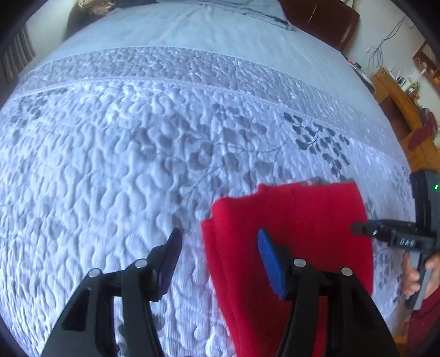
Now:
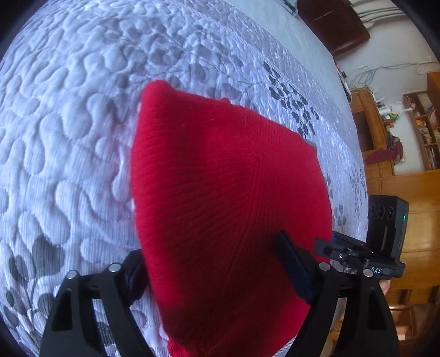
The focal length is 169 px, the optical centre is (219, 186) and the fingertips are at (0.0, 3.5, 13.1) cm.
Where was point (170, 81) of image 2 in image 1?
[212, 183]
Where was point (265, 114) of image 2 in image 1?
[298, 173]
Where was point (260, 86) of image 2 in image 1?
[287, 145]
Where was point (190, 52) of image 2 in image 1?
[219, 141]
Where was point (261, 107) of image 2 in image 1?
[293, 168]
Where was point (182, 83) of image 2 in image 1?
[222, 180]
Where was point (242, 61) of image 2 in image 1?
[264, 126]
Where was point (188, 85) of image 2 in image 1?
[227, 180]
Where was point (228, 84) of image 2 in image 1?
[259, 161]
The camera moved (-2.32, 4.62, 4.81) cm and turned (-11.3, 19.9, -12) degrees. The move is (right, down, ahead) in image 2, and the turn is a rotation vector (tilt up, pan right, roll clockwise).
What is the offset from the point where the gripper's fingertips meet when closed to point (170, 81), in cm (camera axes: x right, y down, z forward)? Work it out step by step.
Match in image 1: (212, 183)
Lens distortion: too large to triangulate
Depth ≈ 12.6 cm
Right of the camera ≈ -4.5 cm
Down from the camera ≈ -9.5 cm
Offset = (right, down, depth) − fingertips = (-4.5, -9.5, 12.6) − (0.0, 3.5, 13.1) = (-4.5, -13.0, -0.5) cm
Would closing now pinch that exact spot? no
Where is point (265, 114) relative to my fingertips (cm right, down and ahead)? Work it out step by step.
Match in image 1: (298, 173)
Lens distortion: too large to triangulate
Depth ≈ 21.0 cm
Right of the camera ≈ 6.3 cm
Down from the camera ≈ -9.9 cm
Offset = (right, down, depth) − fingertips = (6.3, -9.9, 21.0) − (0.0, 3.5, 13.1) = (6.3, -13.4, 7.9) cm
Would closing now pinch that exact spot? no
